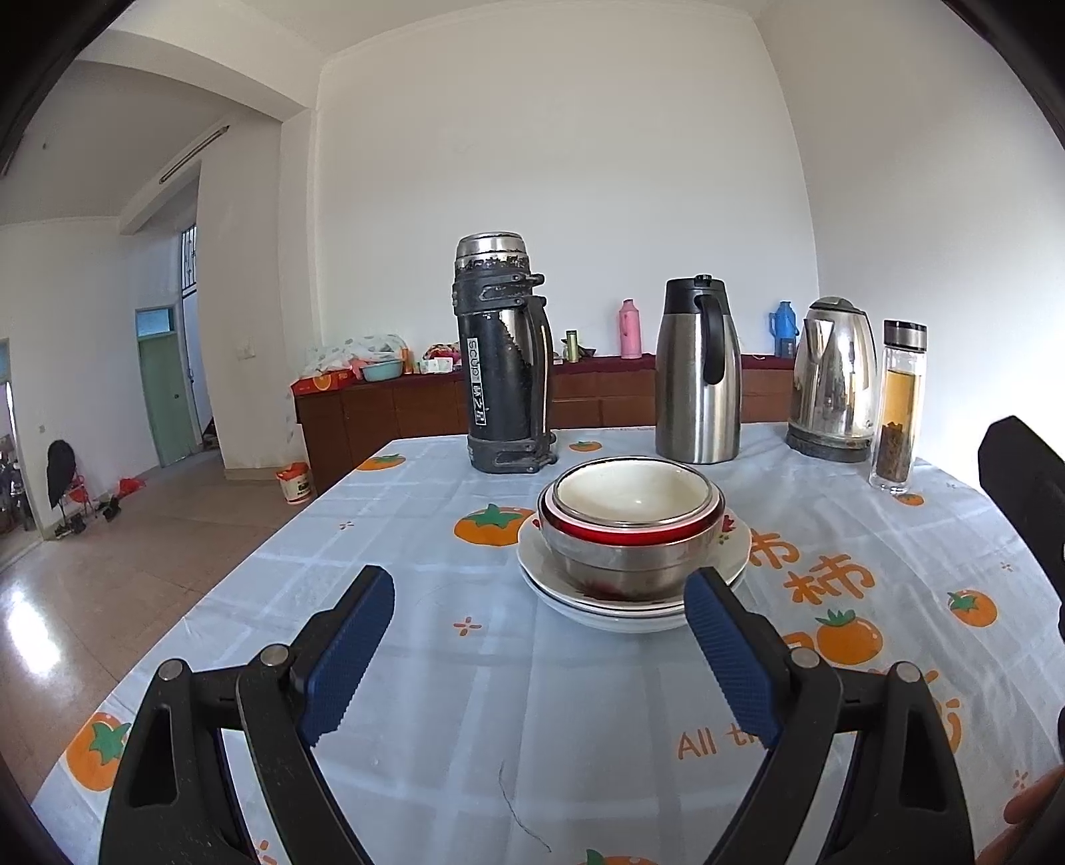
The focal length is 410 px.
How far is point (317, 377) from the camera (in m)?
2.317
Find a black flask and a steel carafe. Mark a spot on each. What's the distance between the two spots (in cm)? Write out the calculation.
Black flask: at (505, 353), depth ≈ 52.0 cm
Steel carafe: at (696, 373), depth ≈ 51.2 cm
Gap across the image ≈ 25.6 cm
Depth gap = 52.0 - 51.2 = 0.8 cm
Total distance = √(gap across the image² + depth gap²) = √(25.6² + 0.8²) = 25.6 cm
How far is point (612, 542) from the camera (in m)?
0.224
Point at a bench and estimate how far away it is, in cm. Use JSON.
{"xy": [413, 698], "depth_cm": 20.7}
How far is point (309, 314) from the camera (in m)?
2.600
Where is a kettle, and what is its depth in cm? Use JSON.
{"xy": [831, 378], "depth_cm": 49.4}
